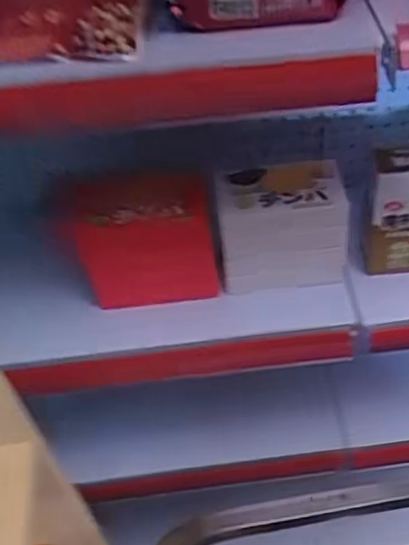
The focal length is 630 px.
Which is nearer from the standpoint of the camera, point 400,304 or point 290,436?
point 400,304

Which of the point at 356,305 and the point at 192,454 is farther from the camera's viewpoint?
the point at 192,454

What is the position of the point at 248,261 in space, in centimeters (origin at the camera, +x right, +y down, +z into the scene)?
(5.4, -0.9, 75.7)

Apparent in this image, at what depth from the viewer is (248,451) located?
0.933m

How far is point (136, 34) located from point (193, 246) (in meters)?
0.247

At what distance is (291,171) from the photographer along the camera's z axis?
753 mm

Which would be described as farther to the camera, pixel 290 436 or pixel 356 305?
pixel 290 436

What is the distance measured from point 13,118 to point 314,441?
614 mm

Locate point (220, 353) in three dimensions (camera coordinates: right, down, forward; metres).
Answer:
(0.020, 0.096, 0.732)

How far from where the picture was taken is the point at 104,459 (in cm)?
93.4

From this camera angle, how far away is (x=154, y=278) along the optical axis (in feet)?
2.519

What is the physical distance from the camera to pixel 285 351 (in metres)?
0.729

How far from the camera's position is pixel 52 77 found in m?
0.527

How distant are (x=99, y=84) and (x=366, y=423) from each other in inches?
24.81

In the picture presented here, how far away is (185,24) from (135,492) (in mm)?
678

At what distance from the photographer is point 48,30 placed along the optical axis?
1.805 feet

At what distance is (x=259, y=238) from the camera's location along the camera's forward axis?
0.736m

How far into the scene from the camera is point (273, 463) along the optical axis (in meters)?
0.941

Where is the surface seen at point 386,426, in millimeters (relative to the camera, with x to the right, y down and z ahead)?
(280, 238, 927)

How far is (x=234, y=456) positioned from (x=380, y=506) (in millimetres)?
348
